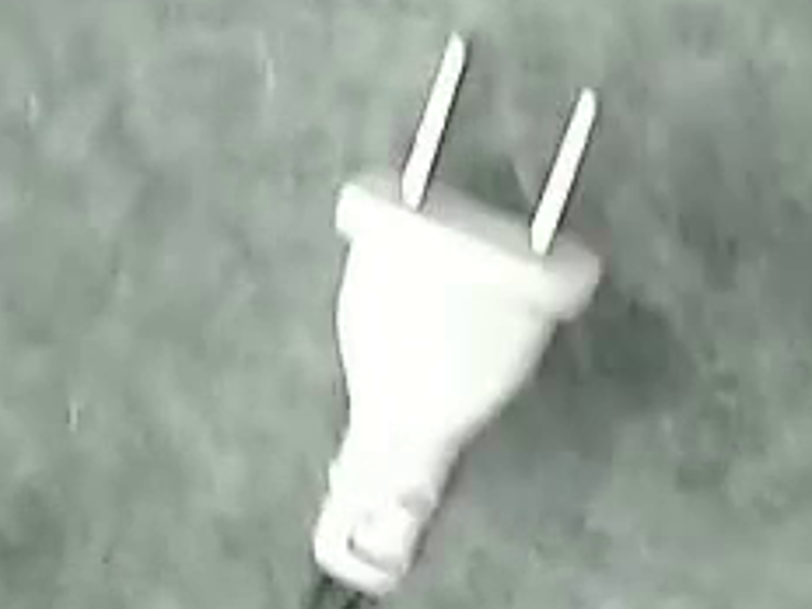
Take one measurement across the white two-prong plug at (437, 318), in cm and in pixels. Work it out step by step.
Real size ~ 2.1 cm
Edges: (343, 255), (529, 381)
Size in pixels = sqrt((529 - 343)**2 + (381 - 255)**2) = 225 px
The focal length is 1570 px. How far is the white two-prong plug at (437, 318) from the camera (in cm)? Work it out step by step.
Depth = focal length * real size / size in pixels = 1570 * 2.1 / 225 = 14.7 cm
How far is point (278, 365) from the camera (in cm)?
16.0
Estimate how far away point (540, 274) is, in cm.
14.3
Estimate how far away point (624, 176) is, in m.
0.152
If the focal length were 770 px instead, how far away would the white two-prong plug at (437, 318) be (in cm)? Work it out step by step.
Depth = focal length * real size / size in pixels = 770 * 2.1 / 225 = 7.2 cm
